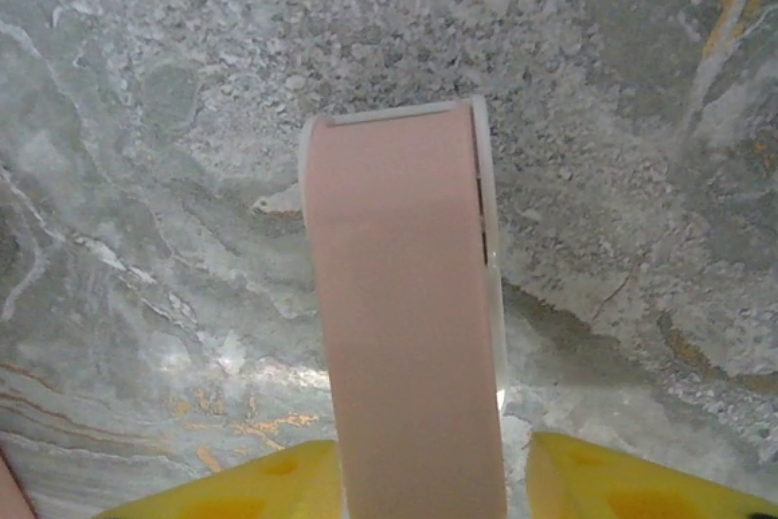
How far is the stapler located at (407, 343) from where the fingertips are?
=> About 3.7 cm straight-line.
